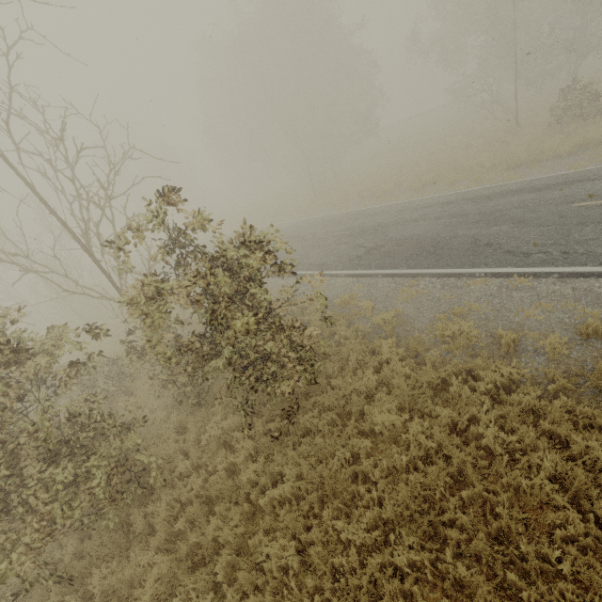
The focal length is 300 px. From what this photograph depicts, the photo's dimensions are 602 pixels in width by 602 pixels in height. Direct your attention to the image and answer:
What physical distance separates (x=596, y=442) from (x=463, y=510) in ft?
7.02

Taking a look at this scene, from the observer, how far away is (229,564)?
534cm

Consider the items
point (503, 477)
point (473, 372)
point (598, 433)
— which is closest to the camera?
point (598, 433)

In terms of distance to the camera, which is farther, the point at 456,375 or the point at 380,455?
the point at 456,375

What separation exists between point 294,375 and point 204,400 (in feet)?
13.3

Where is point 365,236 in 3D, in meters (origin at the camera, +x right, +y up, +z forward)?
(3.06, 3.06, 14.28)

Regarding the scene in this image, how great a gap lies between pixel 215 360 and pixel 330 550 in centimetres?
375

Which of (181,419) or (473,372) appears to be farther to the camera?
(181,419)

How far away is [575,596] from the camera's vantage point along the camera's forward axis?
139 inches

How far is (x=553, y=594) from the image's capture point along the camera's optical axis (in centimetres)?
362

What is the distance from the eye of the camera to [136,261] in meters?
34.7

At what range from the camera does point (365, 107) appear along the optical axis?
29.8m

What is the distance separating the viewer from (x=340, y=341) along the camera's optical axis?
30.0 feet

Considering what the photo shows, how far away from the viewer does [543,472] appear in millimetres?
4508

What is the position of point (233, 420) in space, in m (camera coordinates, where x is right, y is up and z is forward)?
(-1.71, -3.06, 7.67)

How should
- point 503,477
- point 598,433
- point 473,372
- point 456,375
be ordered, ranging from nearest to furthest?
point 598,433, point 503,477, point 473,372, point 456,375

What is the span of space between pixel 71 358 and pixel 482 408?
1867cm

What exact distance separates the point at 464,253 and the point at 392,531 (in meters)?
8.34

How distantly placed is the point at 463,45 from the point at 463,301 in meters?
33.5

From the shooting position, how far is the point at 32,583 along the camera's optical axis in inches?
196

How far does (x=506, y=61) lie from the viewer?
2305 centimetres

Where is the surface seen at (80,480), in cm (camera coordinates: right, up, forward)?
(-441, -359, 602)

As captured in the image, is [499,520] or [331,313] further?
[331,313]
